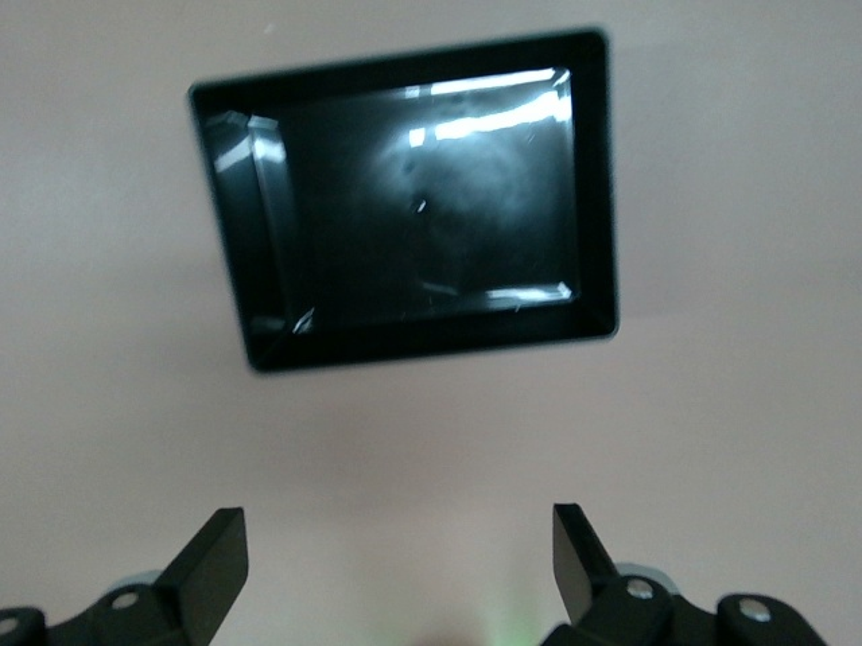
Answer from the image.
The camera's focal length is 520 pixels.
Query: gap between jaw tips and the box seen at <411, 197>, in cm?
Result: 39 centimetres
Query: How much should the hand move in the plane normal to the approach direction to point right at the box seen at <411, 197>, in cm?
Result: left by 1 centimetre, up by 14 centimetres
